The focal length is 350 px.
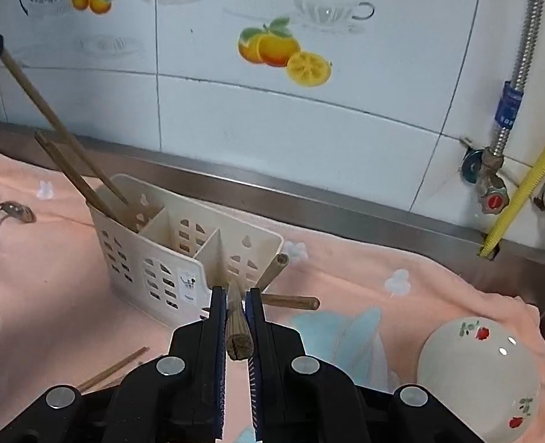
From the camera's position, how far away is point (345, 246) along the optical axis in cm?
42.8

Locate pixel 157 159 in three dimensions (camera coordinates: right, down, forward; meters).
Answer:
(-0.147, -0.080, 0.434)

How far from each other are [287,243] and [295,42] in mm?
243

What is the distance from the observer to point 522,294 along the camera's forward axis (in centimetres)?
41.4

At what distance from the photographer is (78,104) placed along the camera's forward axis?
16.72 inches

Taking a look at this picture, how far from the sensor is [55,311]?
365mm

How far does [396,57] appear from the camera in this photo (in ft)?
1.01

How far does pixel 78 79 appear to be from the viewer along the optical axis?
0.40 metres

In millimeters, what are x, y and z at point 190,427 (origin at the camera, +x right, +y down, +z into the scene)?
(-15, 42, 62)

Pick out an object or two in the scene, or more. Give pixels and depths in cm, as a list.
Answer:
- white plate (479, 370): 36.6 cm
- peach towel (14, 313): 34.6 cm
- white slotted caddy (186, 261): 28.7 cm
- metal spoon (22, 212): 44.6 cm

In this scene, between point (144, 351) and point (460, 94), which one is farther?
point (144, 351)

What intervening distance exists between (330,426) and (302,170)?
374mm

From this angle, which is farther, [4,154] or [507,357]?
[4,154]

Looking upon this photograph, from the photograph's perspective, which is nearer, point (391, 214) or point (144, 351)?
point (144, 351)

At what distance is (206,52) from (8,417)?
0.46 meters

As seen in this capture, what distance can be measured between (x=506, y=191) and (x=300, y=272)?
27.6 centimetres

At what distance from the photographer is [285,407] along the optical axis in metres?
0.07

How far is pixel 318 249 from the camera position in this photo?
1.441ft
